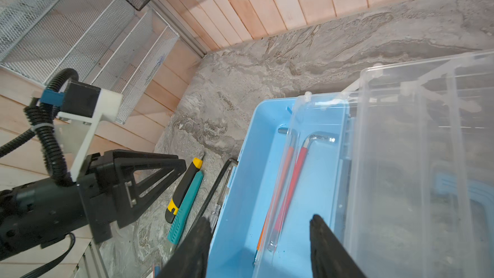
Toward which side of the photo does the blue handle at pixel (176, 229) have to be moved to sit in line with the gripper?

Right.

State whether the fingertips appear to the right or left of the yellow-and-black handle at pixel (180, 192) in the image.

Right.

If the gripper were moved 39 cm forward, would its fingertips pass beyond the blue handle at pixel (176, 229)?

Yes.

